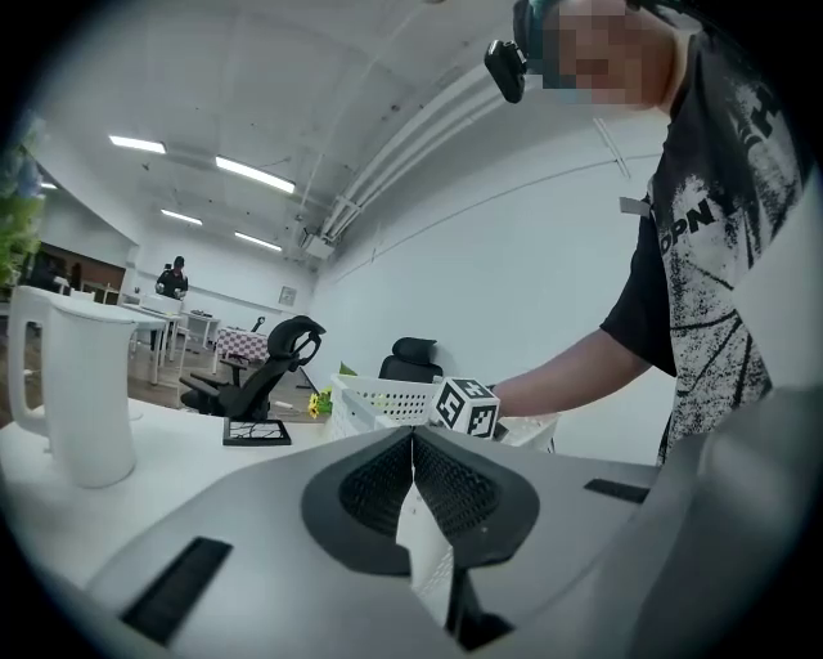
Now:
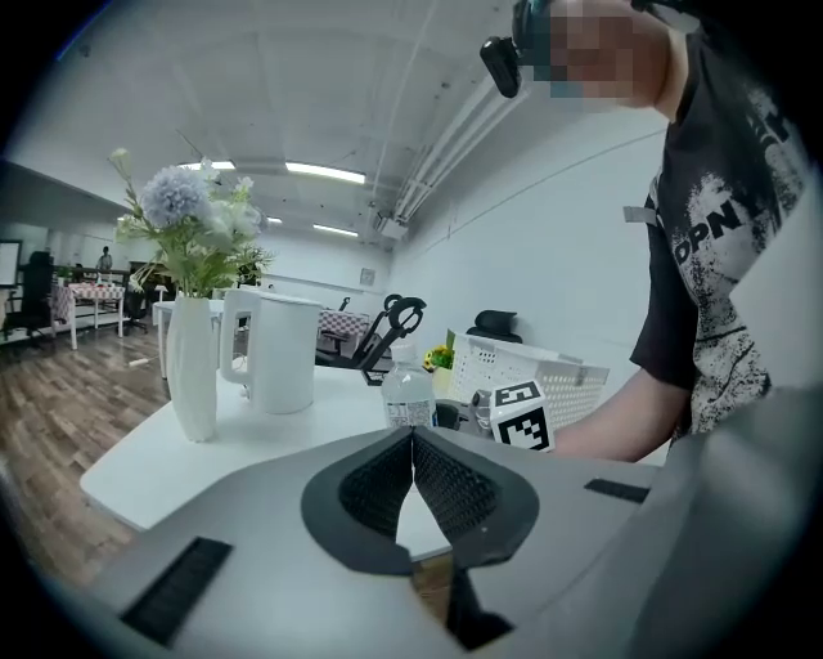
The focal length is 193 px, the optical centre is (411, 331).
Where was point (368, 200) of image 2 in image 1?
[295, 213]
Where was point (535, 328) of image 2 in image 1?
[456, 358]
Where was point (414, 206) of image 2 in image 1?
[342, 225]
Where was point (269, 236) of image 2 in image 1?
[189, 239]
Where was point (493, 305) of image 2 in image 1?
[412, 333]
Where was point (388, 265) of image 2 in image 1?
[312, 286]
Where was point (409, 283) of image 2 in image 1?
[330, 306]
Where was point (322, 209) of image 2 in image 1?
[247, 216]
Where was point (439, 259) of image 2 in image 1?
[361, 282]
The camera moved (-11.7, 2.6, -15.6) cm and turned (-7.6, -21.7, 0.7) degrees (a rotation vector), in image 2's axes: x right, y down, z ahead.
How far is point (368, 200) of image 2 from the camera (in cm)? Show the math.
Same point in image 1: (295, 213)
Lens distortion: too large to triangulate
Depth ≈ 409.6 cm
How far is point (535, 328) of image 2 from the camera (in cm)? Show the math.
Same point in image 1: (456, 358)
Lens distortion: too large to triangulate
Depth ≈ 110.2 cm
